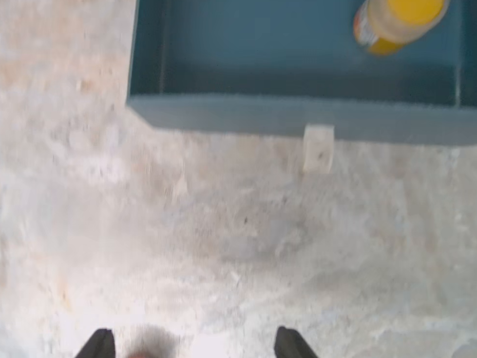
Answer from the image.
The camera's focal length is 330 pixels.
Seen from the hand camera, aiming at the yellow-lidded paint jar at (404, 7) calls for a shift up.
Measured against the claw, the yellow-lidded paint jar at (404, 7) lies right.
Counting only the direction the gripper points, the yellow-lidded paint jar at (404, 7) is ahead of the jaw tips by 115 mm.
